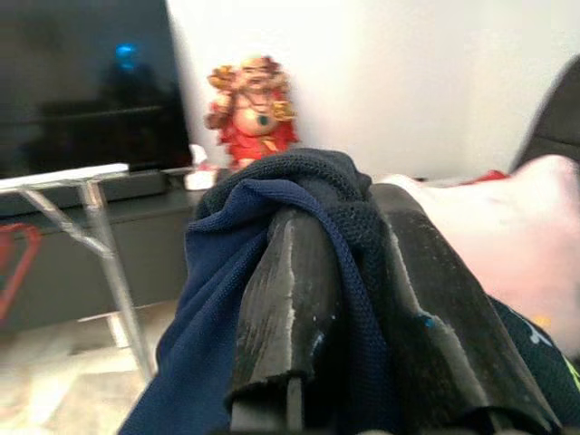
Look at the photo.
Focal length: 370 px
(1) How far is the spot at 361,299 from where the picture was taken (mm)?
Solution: It's roughly 62 mm from the lens.
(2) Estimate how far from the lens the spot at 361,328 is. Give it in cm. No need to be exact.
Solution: Depth: 6 cm.
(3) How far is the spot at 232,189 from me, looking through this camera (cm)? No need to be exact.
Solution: Somewhere near 10 cm.
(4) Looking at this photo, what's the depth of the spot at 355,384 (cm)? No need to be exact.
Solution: That's 6 cm.
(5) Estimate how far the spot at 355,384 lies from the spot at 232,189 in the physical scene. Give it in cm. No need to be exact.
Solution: approx 6 cm
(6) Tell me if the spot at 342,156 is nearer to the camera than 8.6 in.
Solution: yes
